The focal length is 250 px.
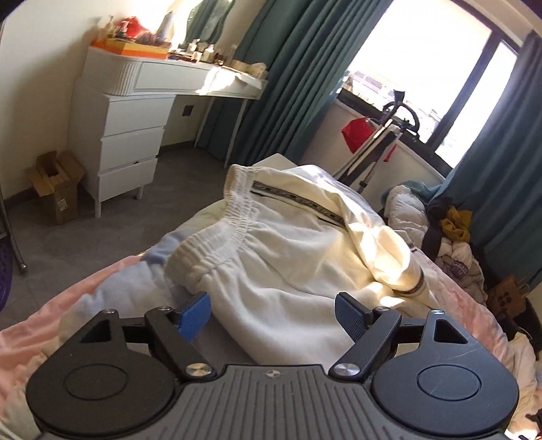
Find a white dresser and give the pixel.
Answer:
[132, 135]

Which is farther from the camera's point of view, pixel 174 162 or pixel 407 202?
pixel 174 162

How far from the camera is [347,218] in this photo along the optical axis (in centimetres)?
53.8

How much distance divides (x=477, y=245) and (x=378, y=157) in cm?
123.5

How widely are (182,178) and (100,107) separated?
902mm

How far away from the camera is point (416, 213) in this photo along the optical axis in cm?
124.0

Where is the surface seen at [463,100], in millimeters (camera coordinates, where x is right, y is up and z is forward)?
(1389, 993, 1238)

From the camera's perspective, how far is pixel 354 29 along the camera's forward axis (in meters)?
1.212

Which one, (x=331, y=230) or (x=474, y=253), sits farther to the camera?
(x=474, y=253)

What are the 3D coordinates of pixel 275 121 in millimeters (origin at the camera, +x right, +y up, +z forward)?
(13, 858, 1747)

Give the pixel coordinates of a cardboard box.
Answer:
(56,186)

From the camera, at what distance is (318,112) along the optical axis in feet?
5.161

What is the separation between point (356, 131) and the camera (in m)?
1.416

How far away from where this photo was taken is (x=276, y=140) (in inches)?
70.22

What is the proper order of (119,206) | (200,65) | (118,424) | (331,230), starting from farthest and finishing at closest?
(119,206), (200,65), (331,230), (118,424)

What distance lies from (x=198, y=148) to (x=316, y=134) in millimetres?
1010

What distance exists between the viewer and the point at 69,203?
90.2 cm

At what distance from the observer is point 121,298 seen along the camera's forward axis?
0.212 metres

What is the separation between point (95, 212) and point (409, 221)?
1.657 meters
